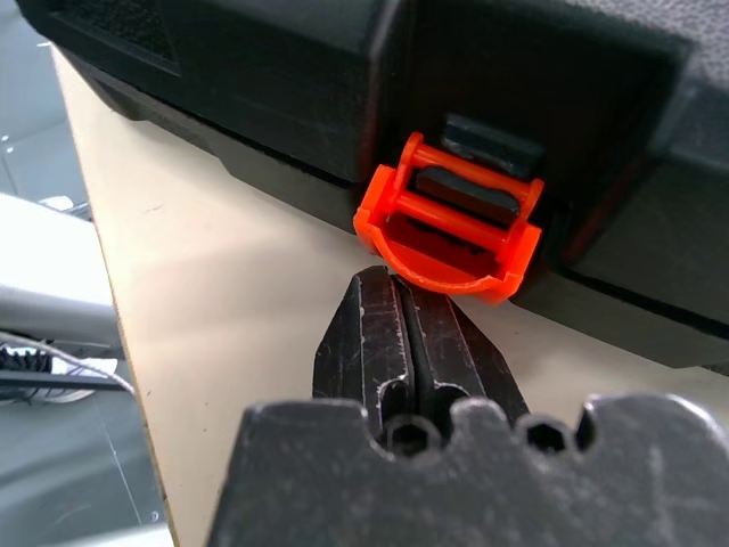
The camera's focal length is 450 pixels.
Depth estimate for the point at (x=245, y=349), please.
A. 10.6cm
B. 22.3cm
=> A. 10.6cm
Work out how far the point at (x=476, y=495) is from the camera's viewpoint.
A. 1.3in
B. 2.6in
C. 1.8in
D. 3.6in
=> C. 1.8in
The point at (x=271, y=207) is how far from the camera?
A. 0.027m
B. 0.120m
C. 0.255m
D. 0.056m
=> B. 0.120m
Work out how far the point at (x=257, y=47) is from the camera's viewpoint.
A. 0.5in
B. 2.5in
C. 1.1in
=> B. 2.5in
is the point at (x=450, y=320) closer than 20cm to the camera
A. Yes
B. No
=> A. Yes
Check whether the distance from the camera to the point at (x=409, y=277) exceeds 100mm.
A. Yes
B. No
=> B. No
